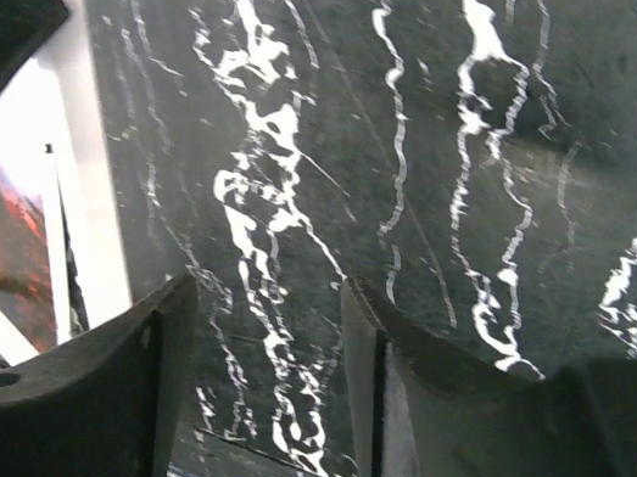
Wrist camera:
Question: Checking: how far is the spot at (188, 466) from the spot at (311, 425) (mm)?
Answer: I get 170 mm.

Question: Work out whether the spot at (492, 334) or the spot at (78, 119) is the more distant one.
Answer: The spot at (78, 119).

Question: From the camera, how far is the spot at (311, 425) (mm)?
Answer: Around 340 mm.

